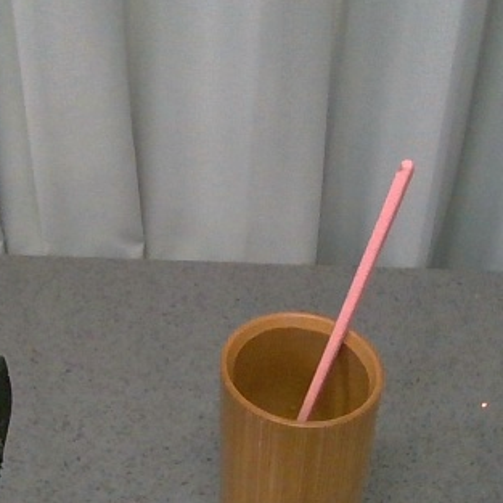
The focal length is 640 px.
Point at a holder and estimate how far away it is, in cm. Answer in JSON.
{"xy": [302, 481], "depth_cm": 31.1}
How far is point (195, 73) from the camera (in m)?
0.550
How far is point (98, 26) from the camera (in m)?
0.513
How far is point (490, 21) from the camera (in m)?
0.552
